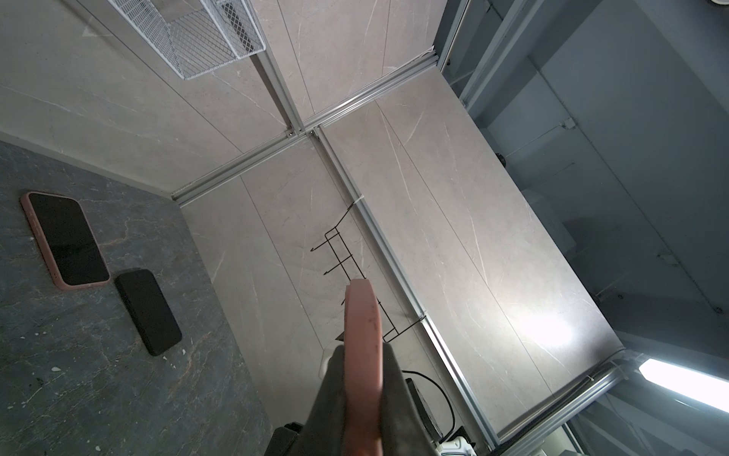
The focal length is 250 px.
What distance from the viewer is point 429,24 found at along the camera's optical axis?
2.468 ft

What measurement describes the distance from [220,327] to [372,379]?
2.372ft

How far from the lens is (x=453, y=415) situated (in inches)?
25.69

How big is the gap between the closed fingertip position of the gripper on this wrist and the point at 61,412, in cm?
44.2

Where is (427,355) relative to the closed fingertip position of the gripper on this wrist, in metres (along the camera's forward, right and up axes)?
(0.633, 0.182, -0.316)

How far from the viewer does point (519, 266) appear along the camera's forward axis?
30.31 inches

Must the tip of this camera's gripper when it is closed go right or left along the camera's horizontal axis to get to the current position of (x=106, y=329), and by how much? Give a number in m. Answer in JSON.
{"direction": "left", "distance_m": 0.396}

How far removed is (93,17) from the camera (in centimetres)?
35.5

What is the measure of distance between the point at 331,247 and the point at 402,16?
0.620 metres

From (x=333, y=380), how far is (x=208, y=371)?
623mm

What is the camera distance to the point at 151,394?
1.335 feet

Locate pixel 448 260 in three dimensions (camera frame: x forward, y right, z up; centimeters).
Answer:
(77.9, 26.1, -12.2)

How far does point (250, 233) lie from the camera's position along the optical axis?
2.638 feet

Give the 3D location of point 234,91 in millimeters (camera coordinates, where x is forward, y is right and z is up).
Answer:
(585, -297, 273)

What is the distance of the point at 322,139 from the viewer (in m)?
0.821

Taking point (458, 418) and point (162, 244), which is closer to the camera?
point (162, 244)

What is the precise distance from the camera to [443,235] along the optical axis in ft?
2.600

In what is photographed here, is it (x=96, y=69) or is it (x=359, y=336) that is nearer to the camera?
(x=359, y=336)

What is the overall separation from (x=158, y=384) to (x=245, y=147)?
58.3 centimetres

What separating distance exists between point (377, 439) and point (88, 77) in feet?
2.048

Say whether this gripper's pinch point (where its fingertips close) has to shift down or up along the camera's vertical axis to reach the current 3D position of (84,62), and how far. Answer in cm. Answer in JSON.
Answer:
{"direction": "up", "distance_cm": 27.5}

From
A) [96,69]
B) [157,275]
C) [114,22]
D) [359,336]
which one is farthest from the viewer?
[157,275]

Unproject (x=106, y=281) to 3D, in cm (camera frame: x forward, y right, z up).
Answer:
(42.1, -42.5, -9.8)

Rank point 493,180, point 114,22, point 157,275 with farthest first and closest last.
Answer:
point 493,180, point 157,275, point 114,22

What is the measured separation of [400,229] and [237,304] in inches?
21.21

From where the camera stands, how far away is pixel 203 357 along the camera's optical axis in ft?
1.800

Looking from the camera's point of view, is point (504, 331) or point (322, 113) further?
point (322, 113)
